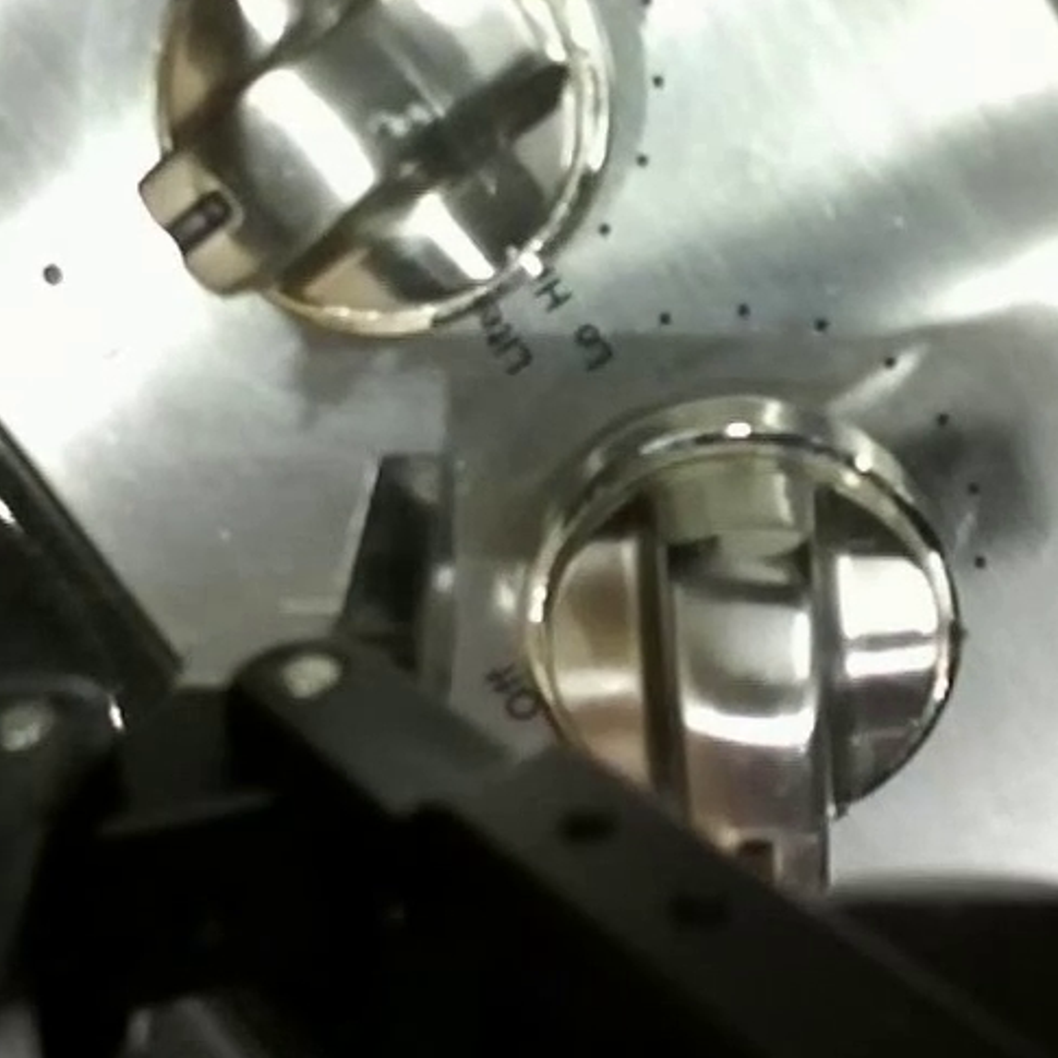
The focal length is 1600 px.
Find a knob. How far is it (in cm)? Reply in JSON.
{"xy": [747, 624], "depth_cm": 17.1}
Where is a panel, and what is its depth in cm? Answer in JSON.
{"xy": [943, 140], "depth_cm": 18.9}
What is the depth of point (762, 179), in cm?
19.2
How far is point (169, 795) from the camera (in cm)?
11.0
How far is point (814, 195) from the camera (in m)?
0.192
